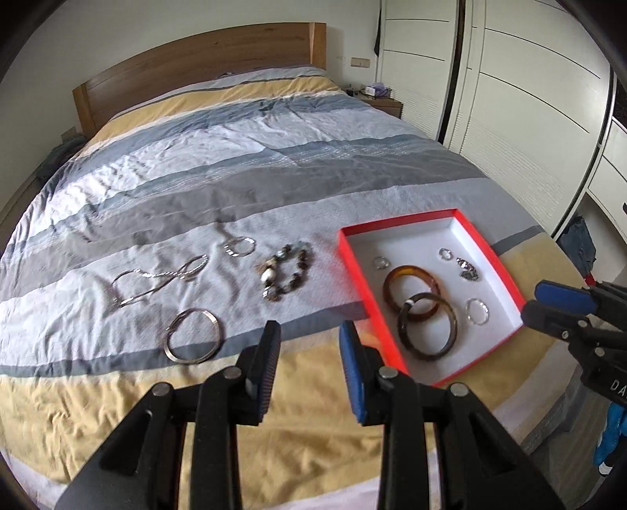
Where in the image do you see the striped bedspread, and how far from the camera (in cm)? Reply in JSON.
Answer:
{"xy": [220, 165], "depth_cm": 48.8}

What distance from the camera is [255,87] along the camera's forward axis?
102.3 centimetres

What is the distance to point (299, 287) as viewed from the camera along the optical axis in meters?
0.279

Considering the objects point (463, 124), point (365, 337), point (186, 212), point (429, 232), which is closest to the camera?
point (365, 337)

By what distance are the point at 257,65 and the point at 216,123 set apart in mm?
942

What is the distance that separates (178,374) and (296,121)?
759 millimetres

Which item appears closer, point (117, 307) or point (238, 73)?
point (117, 307)

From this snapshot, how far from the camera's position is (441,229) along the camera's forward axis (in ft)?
1.112

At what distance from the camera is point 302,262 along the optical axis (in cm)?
29.5

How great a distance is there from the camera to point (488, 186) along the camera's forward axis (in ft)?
1.480

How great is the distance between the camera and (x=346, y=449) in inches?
6.58

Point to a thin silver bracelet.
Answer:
(239,246)

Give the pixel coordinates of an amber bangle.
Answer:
(412, 288)

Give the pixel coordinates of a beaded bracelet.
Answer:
(285, 272)

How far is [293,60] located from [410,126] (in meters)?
1.163

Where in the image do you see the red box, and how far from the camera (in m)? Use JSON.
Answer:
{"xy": [355, 271], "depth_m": 0.264}

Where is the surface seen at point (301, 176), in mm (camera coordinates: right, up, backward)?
(-18, 165, -433)

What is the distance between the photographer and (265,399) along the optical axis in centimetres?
7.6

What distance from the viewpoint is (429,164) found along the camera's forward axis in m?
0.494

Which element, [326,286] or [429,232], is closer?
[326,286]

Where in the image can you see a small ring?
[380,262]

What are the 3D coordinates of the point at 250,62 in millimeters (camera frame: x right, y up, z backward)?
(-400, 1346, -1152)

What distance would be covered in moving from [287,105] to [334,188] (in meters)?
0.723
